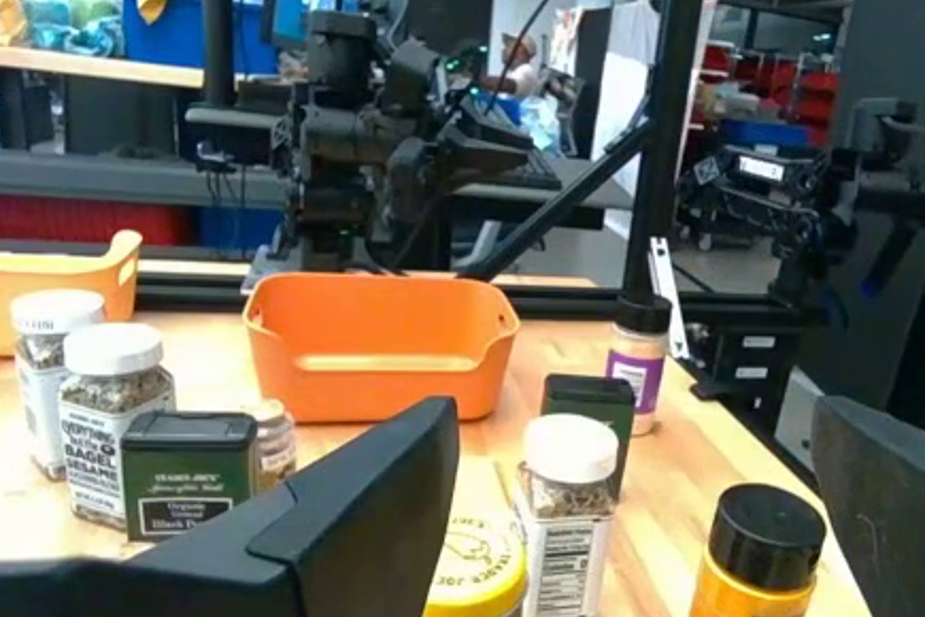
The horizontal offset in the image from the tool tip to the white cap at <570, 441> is 0.010 m to the left.
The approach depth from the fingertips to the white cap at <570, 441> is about 0.185 m.
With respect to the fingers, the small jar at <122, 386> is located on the left.
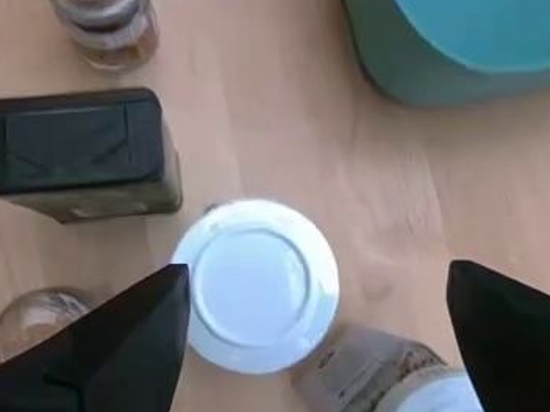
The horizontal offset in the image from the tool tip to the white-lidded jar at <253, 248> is 0.014 m to the left.
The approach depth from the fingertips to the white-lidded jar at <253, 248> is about 0.019 m.
